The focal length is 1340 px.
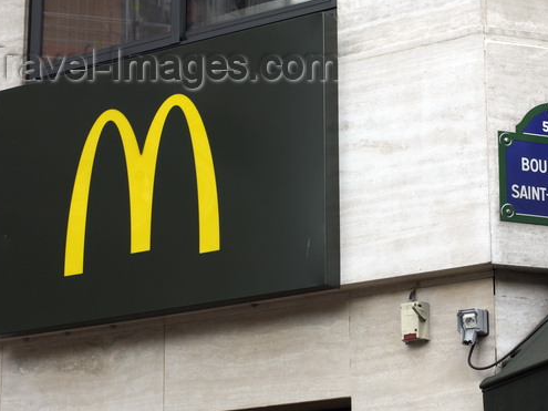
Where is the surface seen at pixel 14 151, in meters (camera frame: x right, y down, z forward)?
(-1.71, -0.36, 8.93)

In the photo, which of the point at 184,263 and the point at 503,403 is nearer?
the point at 503,403

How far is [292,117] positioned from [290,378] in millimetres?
1501

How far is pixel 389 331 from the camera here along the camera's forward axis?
7.37 meters

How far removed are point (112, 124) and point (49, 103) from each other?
1.84ft

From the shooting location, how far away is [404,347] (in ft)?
23.9

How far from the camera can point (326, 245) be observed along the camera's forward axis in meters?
7.46

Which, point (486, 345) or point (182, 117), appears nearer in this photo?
point (486, 345)

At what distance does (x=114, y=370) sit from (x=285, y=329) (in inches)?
48.2

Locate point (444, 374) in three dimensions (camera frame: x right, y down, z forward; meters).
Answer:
(0.90, 0.90, 7.09)

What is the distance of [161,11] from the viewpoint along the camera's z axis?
8999 millimetres

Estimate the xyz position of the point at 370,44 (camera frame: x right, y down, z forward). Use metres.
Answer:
(0.56, -0.94, 7.87)

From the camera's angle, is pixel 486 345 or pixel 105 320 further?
pixel 105 320

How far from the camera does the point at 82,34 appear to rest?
30.5 ft

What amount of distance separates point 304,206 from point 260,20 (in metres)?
1.52

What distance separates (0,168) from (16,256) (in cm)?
65

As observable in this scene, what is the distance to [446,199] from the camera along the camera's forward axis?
731 cm

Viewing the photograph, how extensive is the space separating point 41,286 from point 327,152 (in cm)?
214

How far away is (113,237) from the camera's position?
8.33 meters

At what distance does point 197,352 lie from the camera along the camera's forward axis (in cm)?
802

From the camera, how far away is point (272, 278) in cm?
761
